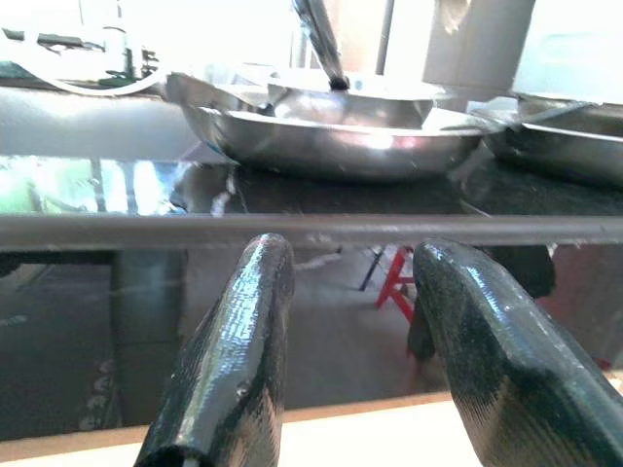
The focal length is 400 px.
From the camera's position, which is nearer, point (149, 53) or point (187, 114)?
point (187, 114)

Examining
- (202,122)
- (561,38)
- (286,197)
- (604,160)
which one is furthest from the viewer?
(561,38)

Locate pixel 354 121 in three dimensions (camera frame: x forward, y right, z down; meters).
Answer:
(0.208, 0.023, -0.056)

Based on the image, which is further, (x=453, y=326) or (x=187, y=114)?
(x=187, y=114)

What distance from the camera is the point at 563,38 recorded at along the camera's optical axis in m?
0.498

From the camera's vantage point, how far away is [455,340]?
7.6 cm

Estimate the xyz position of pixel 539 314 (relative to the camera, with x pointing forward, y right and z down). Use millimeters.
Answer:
(63, 37, 14)

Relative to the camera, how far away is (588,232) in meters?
0.190

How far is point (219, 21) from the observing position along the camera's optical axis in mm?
581

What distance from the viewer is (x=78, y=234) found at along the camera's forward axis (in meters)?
0.137

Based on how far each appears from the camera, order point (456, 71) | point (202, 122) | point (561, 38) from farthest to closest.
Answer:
point (456, 71)
point (561, 38)
point (202, 122)

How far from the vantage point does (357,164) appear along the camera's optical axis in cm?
18.2

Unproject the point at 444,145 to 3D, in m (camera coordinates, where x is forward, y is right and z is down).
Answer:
(0.183, 0.062, -0.038)

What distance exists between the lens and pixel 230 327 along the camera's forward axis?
0.062m

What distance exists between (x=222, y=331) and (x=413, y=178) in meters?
0.157

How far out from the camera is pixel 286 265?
0.291 ft

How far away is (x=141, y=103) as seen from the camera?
1.795ft

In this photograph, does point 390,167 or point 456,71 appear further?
point 456,71

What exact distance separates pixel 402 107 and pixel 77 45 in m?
0.535

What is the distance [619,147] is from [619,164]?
0.012 metres

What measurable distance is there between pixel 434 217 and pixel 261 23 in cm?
53.3

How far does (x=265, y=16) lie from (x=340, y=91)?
468 mm

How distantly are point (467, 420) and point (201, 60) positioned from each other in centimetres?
62.6
